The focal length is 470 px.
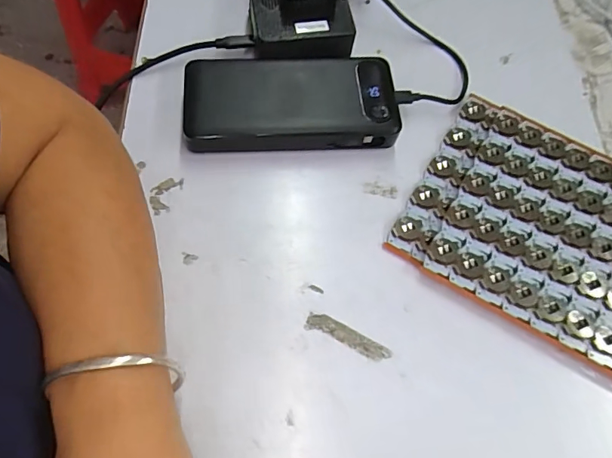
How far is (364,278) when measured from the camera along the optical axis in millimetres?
317

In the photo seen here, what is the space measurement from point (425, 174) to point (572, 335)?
14.1 centimetres

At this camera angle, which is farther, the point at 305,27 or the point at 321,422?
the point at 305,27

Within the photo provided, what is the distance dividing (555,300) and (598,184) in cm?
10.6

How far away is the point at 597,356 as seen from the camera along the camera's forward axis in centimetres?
30.2

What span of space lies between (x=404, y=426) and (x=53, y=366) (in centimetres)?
19.7

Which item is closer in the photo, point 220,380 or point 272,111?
point 220,380

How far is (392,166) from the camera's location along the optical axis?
0.354 m

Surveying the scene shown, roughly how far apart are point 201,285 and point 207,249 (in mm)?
25

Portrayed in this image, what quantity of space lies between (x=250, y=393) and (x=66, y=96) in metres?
0.207

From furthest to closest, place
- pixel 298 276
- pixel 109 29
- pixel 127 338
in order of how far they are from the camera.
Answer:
pixel 109 29, pixel 298 276, pixel 127 338

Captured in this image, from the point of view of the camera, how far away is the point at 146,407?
0.705ft

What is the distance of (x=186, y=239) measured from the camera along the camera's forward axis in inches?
12.28

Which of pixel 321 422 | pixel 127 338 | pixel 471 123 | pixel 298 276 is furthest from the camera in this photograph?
pixel 471 123

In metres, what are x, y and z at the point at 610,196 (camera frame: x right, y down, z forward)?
(0.218, -0.024, 0.356)

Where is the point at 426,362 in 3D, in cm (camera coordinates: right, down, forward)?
(7.4, 8.3, 29.5)

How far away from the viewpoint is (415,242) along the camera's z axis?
1.079 feet

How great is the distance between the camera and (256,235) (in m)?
0.319

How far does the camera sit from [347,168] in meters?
0.350

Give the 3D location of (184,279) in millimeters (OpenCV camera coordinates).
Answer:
(-80, 33, 302)

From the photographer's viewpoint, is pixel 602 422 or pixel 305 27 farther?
pixel 305 27

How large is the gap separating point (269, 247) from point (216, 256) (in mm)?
36

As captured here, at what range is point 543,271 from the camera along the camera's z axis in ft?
1.060
